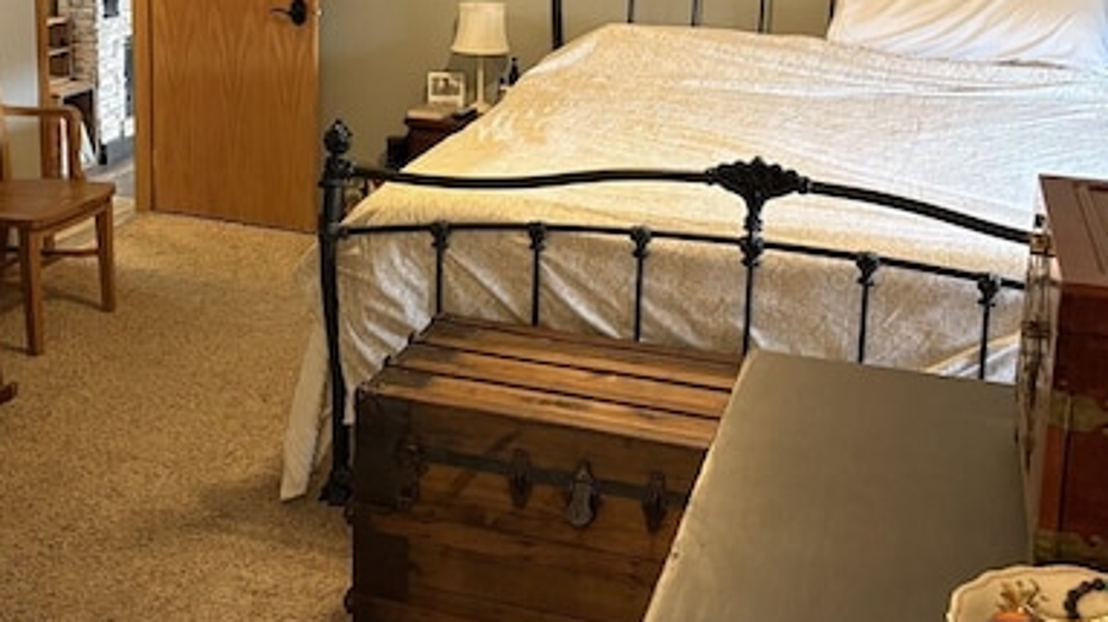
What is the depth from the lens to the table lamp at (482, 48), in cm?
490.6
